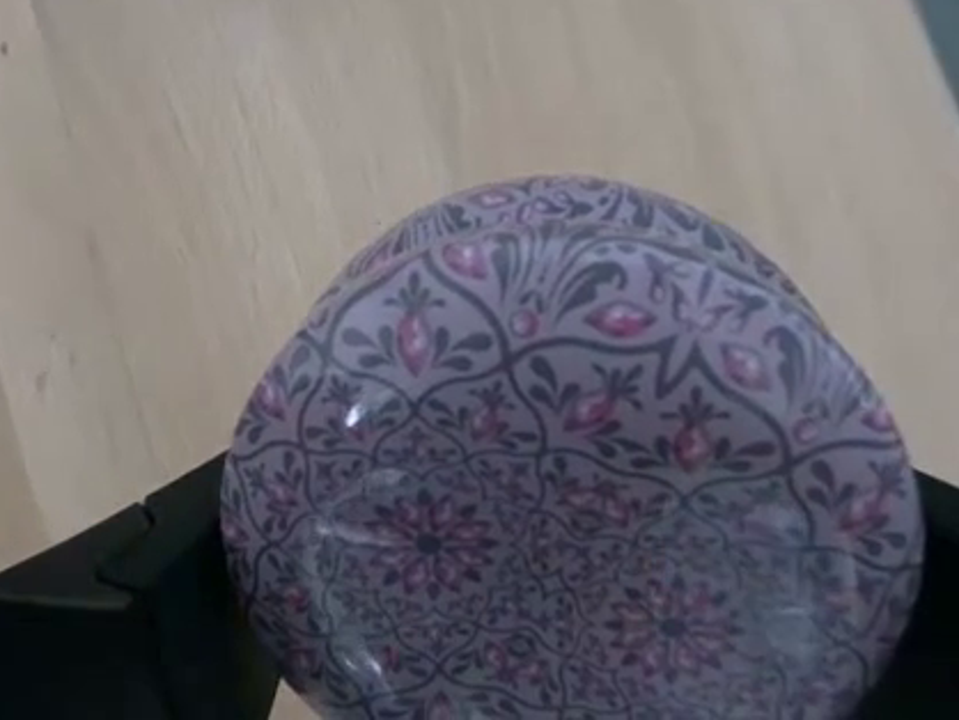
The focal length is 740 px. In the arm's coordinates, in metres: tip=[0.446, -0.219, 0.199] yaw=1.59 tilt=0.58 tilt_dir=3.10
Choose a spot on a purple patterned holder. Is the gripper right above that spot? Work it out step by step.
Purple patterned holder: at (570, 445)
Going straight down, the gripper lands at: (534, 438)
Offset right in the picture ≈ -0.003 m
Offset up in the picture ≈ -0.004 m
Picture right, in the arm's axes = (cos(yaw), sin(yaw)) = (cos(1.59), sin(1.59)) = (-0.019, 1.000)
Picture up, in the arm's axes = (-sin(yaw), cos(yaw)) = (-1.000, -0.019)
Move = offset right * picture right + offset up * picture up = -0.003 * (-0.019, 1.000) + (-0.004) * (-1.000, -0.019) = (0.004, -0.003) m
New position = tip + move = (0.446, -0.219) + (0.004, -0.003) = (0.450, -0.222) m
Distance to move = sqrt(0.004^2 + (-0.003)^2) = 0.005 m
Lined up (within 0.02 m)? 0.005 < 0.02, so yes
